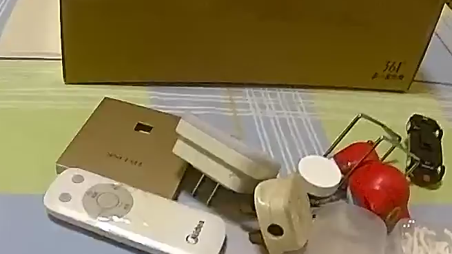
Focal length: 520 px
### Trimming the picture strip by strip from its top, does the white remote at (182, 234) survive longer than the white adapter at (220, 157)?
Yes.

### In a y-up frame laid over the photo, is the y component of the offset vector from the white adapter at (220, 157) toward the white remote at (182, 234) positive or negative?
Negative.

